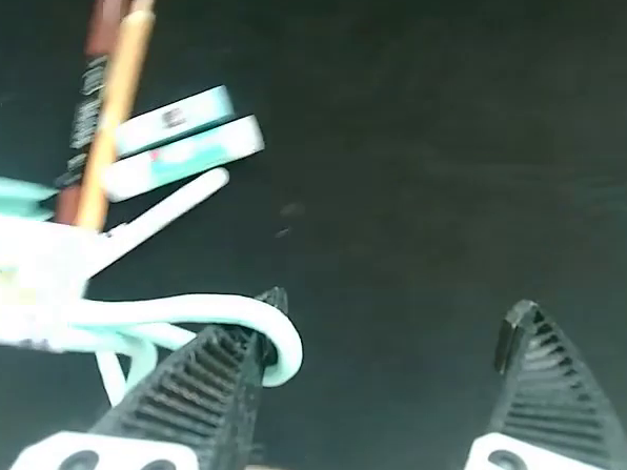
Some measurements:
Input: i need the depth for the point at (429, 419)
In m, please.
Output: Roughly 0.284 metres from the viewpoint.
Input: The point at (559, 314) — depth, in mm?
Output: Looks like 290 millimetres.
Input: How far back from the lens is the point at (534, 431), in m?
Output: 0.082 metres, roughly.
